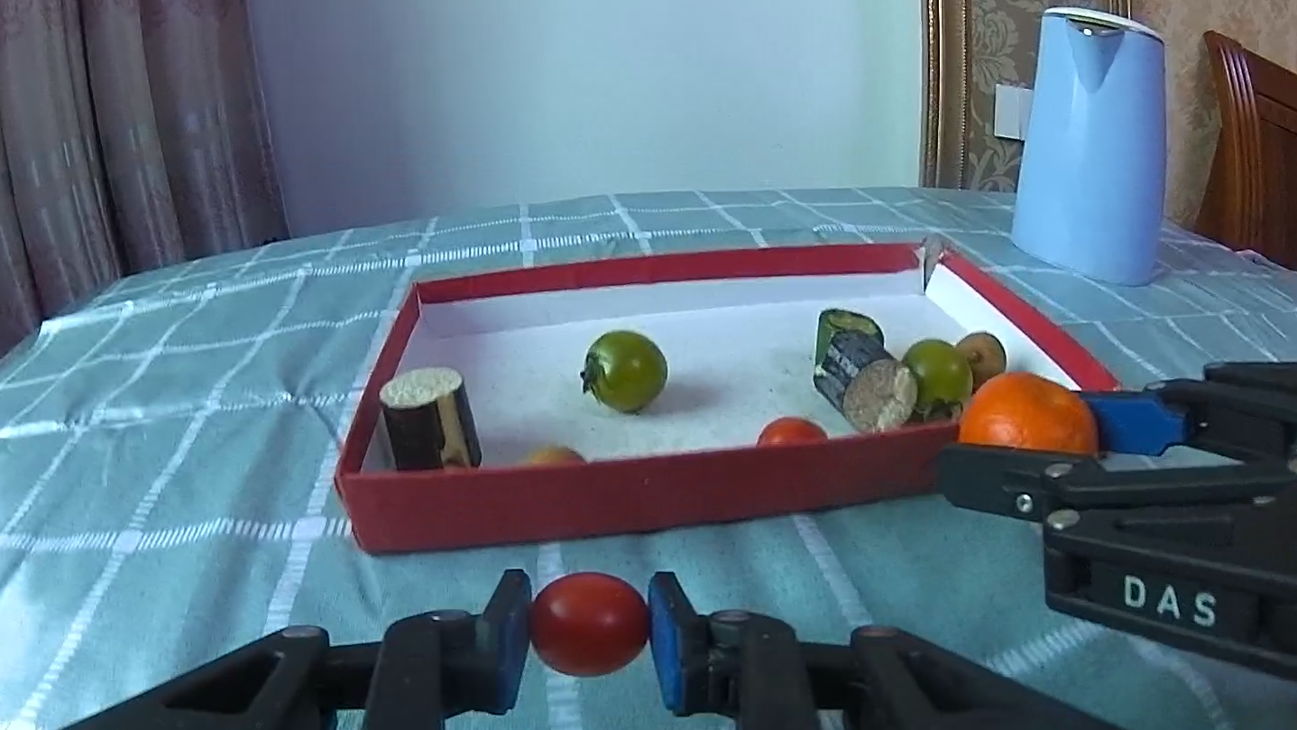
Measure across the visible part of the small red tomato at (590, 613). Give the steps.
Real size ≈ 2.3 cm
Edge pixels: (590, 572), (590, 676)
Size in pixels = 676 - 572 = 104 px
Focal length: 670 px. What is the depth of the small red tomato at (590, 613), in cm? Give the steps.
Distance = focal length * real size / size in pixels = 670 * 2.3 / 104 = 14.8 cm
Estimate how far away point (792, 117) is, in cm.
104.2
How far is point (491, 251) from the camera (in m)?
0.520
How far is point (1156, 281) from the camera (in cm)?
44.5
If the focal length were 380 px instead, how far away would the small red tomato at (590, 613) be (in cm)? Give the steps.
Distance = focal length * real size / size in pixels = 380 * 2.3 / 104 = 8.4 cm
